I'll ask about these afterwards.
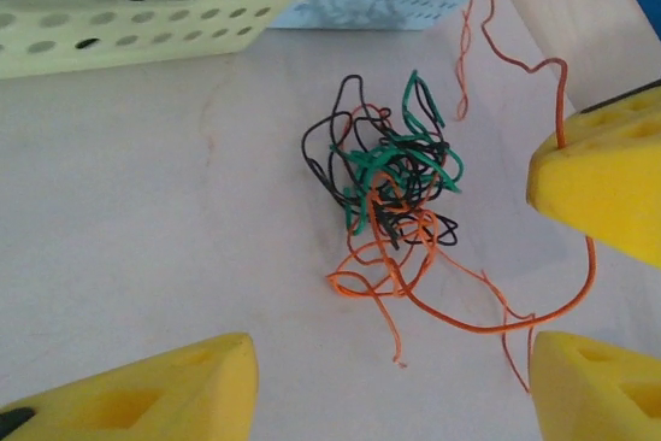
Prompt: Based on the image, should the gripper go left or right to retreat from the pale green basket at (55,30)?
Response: Right

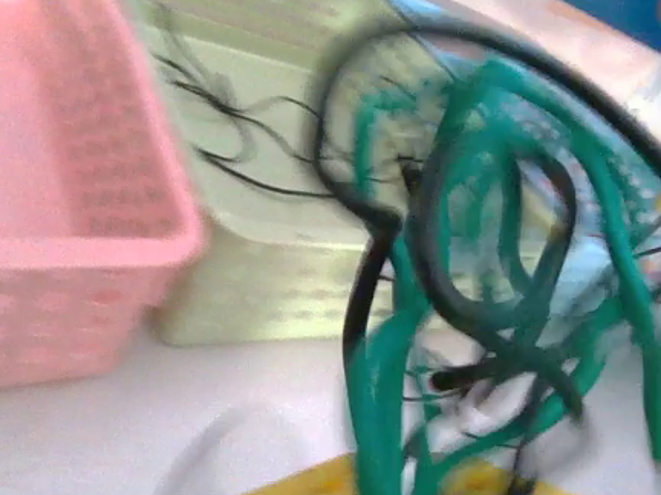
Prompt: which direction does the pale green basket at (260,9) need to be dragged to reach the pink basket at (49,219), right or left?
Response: Left

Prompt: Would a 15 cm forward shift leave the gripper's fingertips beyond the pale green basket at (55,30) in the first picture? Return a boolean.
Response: True

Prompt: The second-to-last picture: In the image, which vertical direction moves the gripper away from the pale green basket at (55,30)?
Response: Down

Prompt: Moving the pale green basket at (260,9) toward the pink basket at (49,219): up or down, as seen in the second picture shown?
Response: Down

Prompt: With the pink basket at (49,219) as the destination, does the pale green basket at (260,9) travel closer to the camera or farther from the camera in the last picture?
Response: Closer

